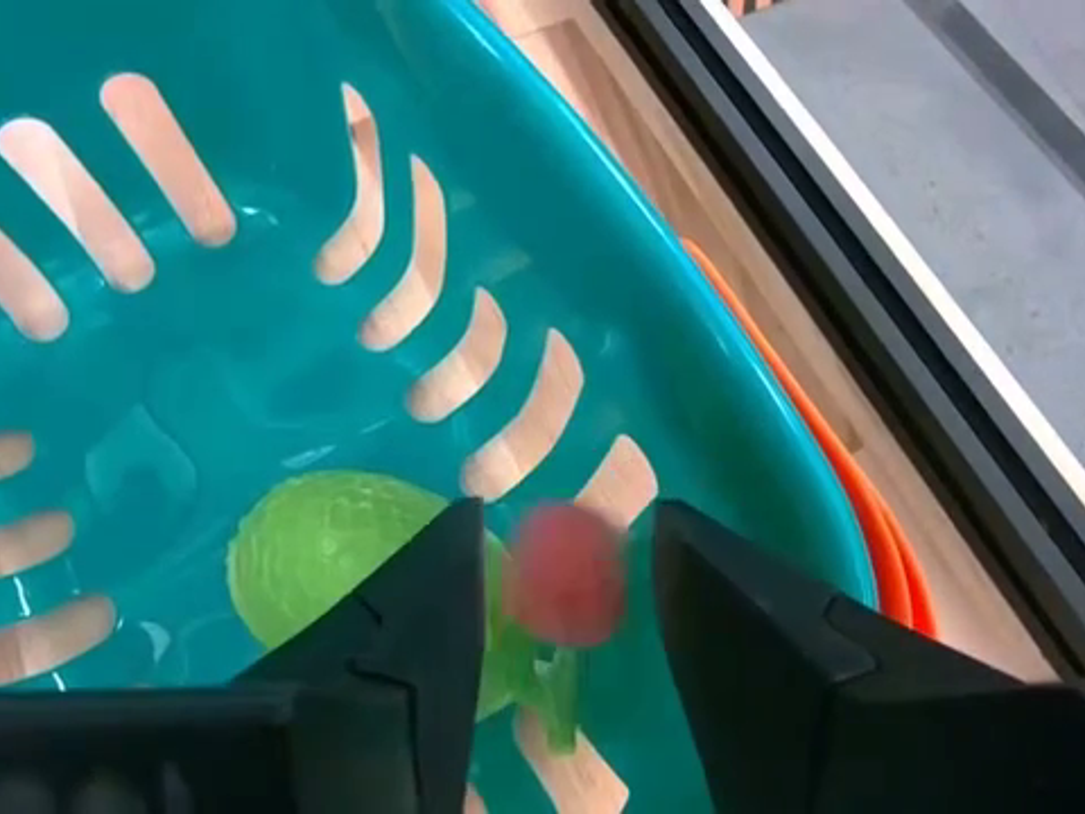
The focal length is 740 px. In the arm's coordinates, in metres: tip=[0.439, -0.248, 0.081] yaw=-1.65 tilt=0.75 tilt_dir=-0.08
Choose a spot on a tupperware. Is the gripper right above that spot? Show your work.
Tupperware: at (136, 340)
Going straight down, the gripper lands at: (559, 603)
Gap right in the picture ≈ -0.118 m
Gap up in the picture ≈ 0.072 m
Picture right, in the arm's axes = (cos(yaw), sin(yaw)) = (cos(-1.65), sin(-1.65)) = (-0.079, -0.997)
Picture up, in the arm's axes = (-sin(yaw), cos(yaw)) = (0.997, -0.079)
Move = gap right · picture right + gap up · picture up = -0.118 · (-0.079, -0.997) + 0.072 · (0.997, -0.079) = (0.081, 0.112) m
Target = tip + move = (0.439, -0.248) + (0.081, 0.112) = (0.520, -0.136) m
Length of the move = √(0.081² + 0.112²) = 0.138 m
Lined up (within 0.02 m)? 0.138 ≥ 0.02, so no
